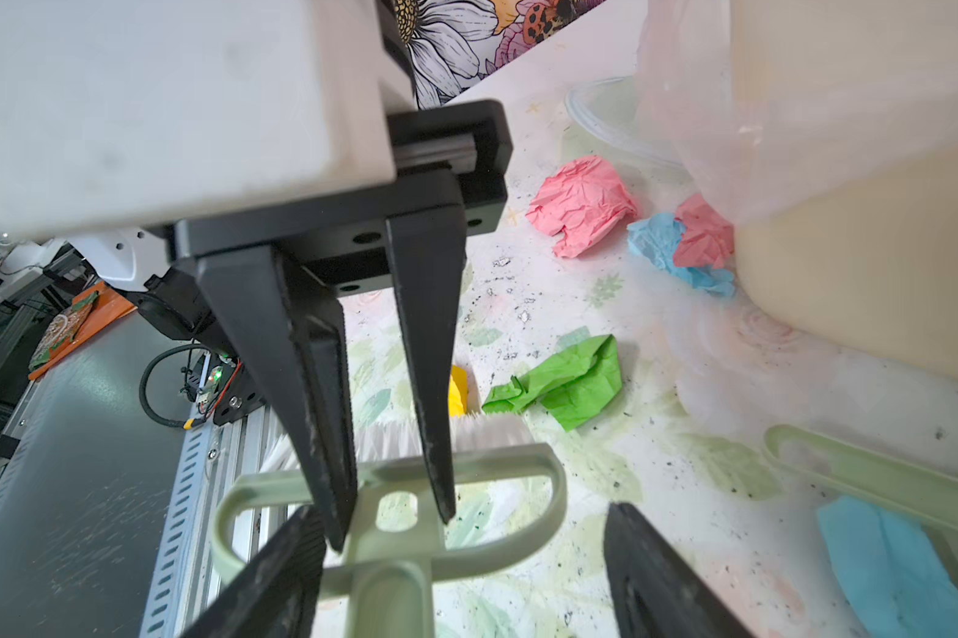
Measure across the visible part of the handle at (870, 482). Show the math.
Physical span: about 2.2 cm
Edge pixels: (865, 499), (879, 454)
Apparent span = sqrt((879 - 865)^2 + (499 - 454)^2) = 47 px
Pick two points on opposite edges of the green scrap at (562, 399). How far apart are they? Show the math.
Physical span: about 4.9 cm
Edge pixels: (542, 362), (577, 426)
Apparent span = sqrt((577 - 542)^2 + (426 - 362)^2) = 73 px
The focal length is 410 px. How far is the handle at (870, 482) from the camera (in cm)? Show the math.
Distance = focal length * physical span / apparent span = 410 * 2.2 / 47 = 19.2 cm
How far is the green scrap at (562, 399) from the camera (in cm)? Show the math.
Distance = focal length * physical span / apparent span = 410 * 4.9 / 73 = 27.5 cm
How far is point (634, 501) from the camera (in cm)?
24.5
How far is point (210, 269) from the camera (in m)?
0.098
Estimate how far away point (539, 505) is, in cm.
26.7
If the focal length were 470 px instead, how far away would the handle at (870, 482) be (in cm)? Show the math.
Distance = focal length * physical span / apparent span = 470 * 2.2 / 47 = 22.0 cm
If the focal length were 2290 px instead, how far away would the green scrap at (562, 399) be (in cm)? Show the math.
Distance = focal length * physical span / apparent span = 2290 * 4.9 / 73 = 153.7 cm
